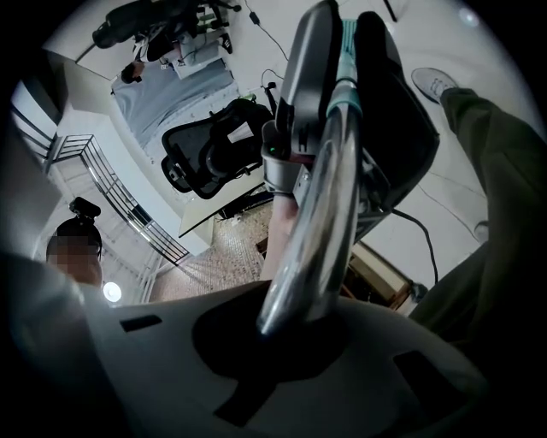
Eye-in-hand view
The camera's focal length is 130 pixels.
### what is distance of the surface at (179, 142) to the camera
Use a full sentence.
In this image, the depth of the surface at (179, 142) is roughly 0.602 m.

